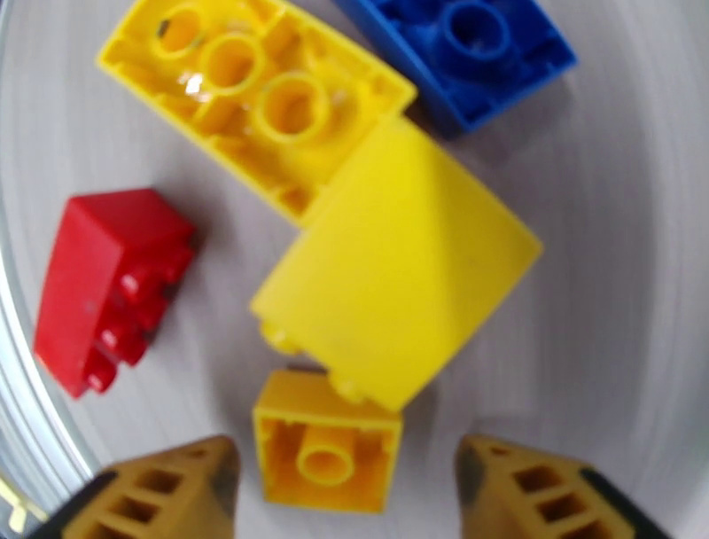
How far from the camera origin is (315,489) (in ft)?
0.273

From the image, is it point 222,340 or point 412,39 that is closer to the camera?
point 412,39

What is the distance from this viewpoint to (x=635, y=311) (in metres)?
0.086

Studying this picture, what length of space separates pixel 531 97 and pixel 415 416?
0.090m

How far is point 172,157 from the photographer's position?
8.2 cm

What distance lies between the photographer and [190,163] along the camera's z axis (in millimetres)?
82

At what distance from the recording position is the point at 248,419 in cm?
10.0

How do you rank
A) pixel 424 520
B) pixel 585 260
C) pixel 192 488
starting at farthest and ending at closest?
pixel 424 520 → pixel 585 260 → pixel 192 488

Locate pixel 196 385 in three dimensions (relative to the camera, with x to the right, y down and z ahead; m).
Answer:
(-0.046, 0.033, 0.098)

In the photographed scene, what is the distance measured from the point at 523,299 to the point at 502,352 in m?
0.015

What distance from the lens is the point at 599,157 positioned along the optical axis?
7.7 cm

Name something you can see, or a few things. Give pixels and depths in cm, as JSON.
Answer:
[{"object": "long yellow brick", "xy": [248, 97], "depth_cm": 6.6}, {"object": "red brick", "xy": [106, 284], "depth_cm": 5.8}, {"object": "large yellow sloped brick", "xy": [399, 266], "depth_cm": 5.5}, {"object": "blue brick", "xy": [461, 53], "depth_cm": 5.6}, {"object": "small yellow brick", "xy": [326, 452], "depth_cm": 8.3}]

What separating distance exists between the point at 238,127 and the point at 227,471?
3.18 inches

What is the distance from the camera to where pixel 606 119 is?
2.90 inches

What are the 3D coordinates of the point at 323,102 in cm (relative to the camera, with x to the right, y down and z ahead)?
(-0.5, -3.0, 6.1)

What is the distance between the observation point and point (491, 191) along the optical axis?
8.1 centimetres

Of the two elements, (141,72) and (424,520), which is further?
(424,520)

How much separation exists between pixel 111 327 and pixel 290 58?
0.070 metres
